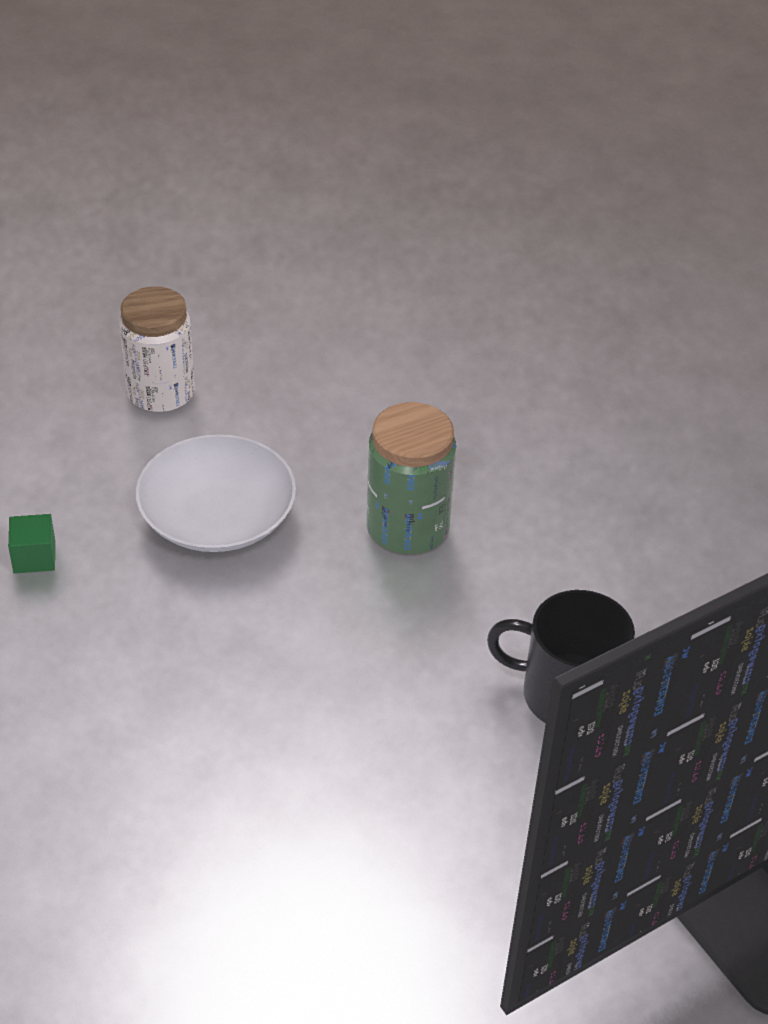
### The block seen at (31, 543) — depth?
a) 8.2 feet b) 5.0 feet c) 22.2 feet d) 13.5 feet
b

### Which is nearer to us in this shot, pixel (595, 884) or the bowl seen at (215, 492)?
a) pixel (595, 884) b) the bowl seen at (215, 492)
a

### So how far away from us is the jar seen at (410, 478) in this picture?
a) 4.9 feet b) 7.0 feet c) 9.8 feet
a

### distance from camera to pixel (741, 940)?
a) 8.2 feet b) 4.3 feet
b

### How far off is pixel (753, 967) from whoever took this picture?
a) 2.3 feet b) 7.7 feet c) 14.3 feet d) 4.2 feet
d

### Please report the distance between the lens and pixel (49, 679).
a) 2.7 feet b) 4.8 feet c) 8.7 feet
b

